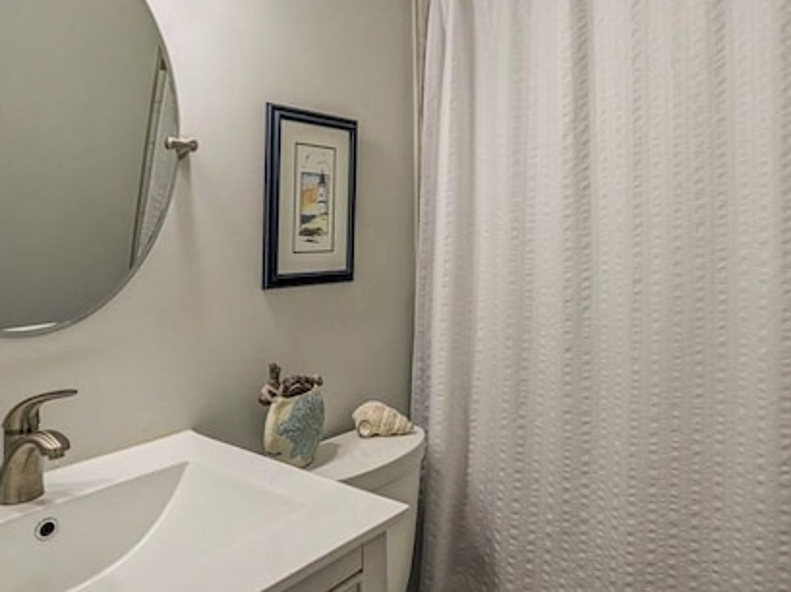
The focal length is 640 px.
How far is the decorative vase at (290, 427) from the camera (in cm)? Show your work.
Edge pixels: (304, 392), (304, 468)
Real span ≈ 15.2 cm
Span in pixels = 468 - 392 = 76 px
Depth = focal length * real span / span in pixels = 640 * 15.2 / 76 = 128.0 cm
